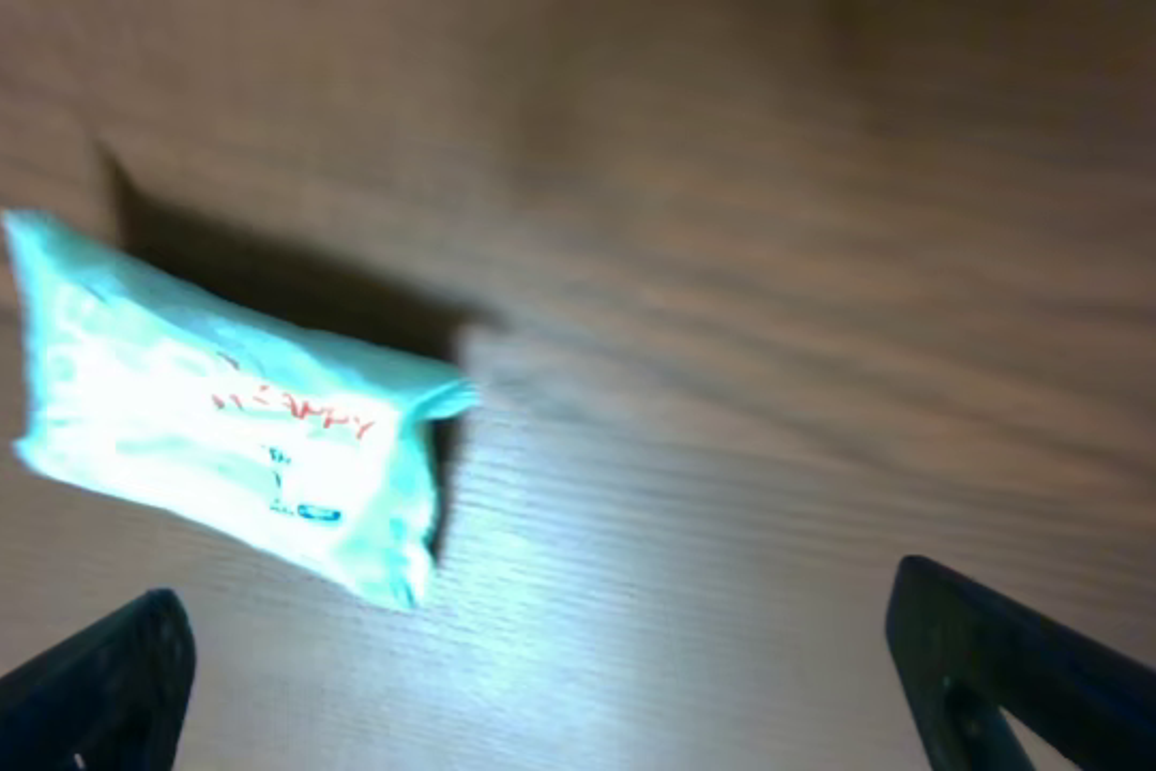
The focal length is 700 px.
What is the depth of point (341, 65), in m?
0.168
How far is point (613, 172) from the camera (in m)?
0.168
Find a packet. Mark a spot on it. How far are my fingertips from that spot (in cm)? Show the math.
Where the fingertips would meet: at (518, 637), depth ≈ 9.5 cm
Packet: at (227, 429), depth ≈ 17.0 cm
Forward = object depth − fingertip depth = 17.0 − 9.5 = 7.5 cm
Right of the fingertips ≈ -7.2 cm
Down from the fingertips ≈ -2.3 cm
Distance = √(forward² + right² + down²) = √(7.5² + (-7.2)² + (-2.3)²) = 10.6 cm
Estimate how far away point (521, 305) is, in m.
0.181
